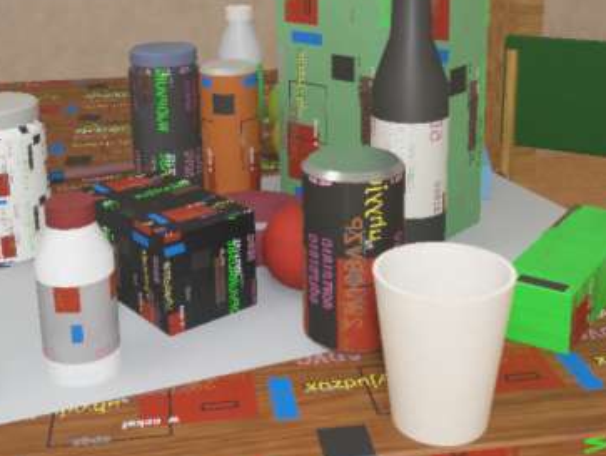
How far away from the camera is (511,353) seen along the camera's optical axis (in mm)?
595

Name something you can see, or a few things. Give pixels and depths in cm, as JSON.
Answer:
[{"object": "marker", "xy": [90, 172], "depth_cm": 92.0}]

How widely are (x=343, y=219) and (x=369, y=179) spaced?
0.030 m

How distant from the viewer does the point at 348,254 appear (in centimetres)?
56.4

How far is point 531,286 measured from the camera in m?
0.588

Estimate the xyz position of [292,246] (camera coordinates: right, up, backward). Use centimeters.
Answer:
(-0.7, -1.3, -64.5)

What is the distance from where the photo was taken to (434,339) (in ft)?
1.552

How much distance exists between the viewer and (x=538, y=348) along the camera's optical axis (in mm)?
600

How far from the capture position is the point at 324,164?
22.25 inches

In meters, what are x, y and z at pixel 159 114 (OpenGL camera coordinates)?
(-0.133, 0.105, -0.835)

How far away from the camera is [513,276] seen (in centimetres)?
48.7

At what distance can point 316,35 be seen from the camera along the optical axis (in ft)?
2.569
